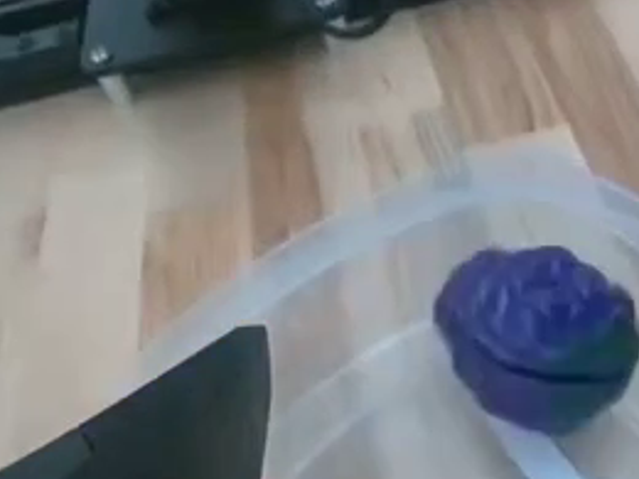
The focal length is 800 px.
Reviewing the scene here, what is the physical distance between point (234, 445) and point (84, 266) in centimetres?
24.5

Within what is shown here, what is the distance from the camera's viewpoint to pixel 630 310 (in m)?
0.20

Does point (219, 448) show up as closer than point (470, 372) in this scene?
Yes

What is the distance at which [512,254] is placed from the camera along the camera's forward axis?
0.734 ft

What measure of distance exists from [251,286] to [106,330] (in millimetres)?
81

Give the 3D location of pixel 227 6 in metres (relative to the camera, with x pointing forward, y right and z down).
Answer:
(0.374, -0.042, -0.109)

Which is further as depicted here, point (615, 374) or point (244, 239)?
point (244, 239)

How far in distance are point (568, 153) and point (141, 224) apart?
0.561ft

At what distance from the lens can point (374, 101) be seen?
13.55 inches

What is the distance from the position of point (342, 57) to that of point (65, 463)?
31.9cm

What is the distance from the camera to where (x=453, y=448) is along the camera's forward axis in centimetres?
23.3

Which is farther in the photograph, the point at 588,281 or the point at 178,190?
the point at 178,190

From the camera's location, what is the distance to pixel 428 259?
10.84 inches

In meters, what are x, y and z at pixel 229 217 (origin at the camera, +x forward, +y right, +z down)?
(0.320, -0.034, -0.009)

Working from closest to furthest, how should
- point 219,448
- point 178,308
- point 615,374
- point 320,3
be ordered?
point 219,448
point 615,374
point 178,308
point 320,3

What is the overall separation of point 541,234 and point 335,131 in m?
0.11

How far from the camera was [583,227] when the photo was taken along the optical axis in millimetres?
258

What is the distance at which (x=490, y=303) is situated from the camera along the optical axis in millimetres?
211

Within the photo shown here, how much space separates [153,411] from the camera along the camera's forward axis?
0.08 metres

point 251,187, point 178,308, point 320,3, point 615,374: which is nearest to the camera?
point 615,374

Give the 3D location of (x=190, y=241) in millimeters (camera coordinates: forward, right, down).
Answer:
(316, -49, 1)

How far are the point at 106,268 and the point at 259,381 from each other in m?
0.23

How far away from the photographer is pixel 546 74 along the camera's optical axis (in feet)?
1.09
